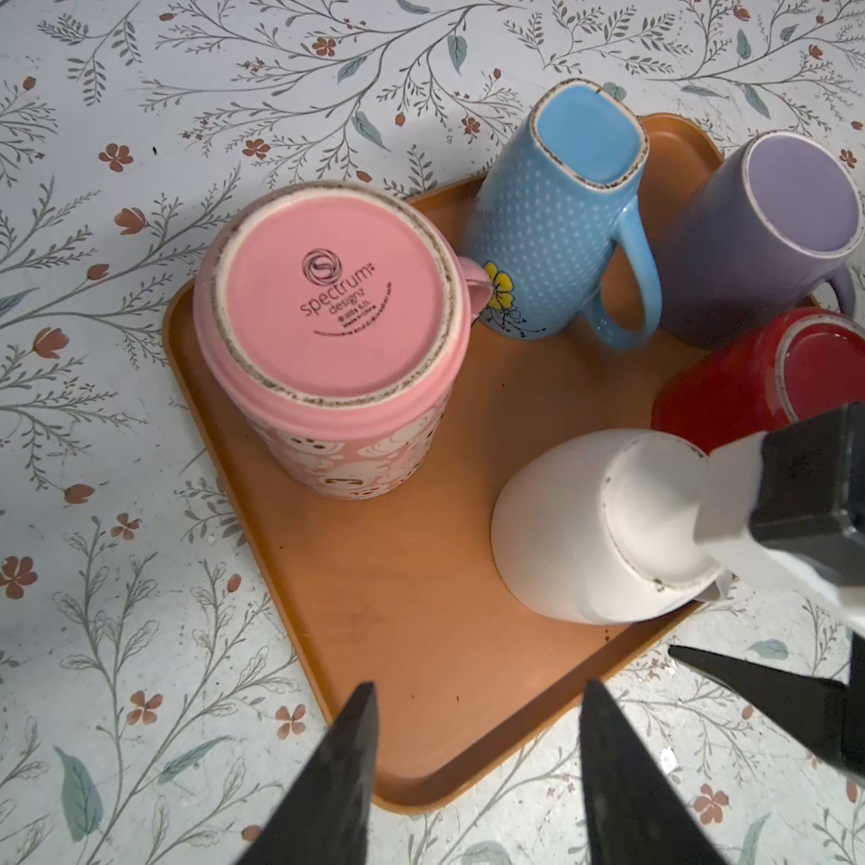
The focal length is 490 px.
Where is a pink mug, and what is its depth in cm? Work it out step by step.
Position in the image: (340, 301)
Edge pixels: (196, 280), (451, 384)
Apparent size = sqrt((451 - 196)^2 + (384 - 280)^2) = 275 px
Physical size ≈ 8.1 cm
Depth = focal length * physical size / apparent size = 490 * 8.1 / 275 = 14.4 cm
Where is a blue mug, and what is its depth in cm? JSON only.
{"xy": [556, 211], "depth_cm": 21.1}
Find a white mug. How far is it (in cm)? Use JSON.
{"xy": [600, 556], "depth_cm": 17.6}
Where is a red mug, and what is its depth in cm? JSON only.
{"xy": [806, 365], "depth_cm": 22.5}
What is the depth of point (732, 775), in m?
0.257
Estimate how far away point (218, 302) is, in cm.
14.2
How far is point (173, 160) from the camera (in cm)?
28.0
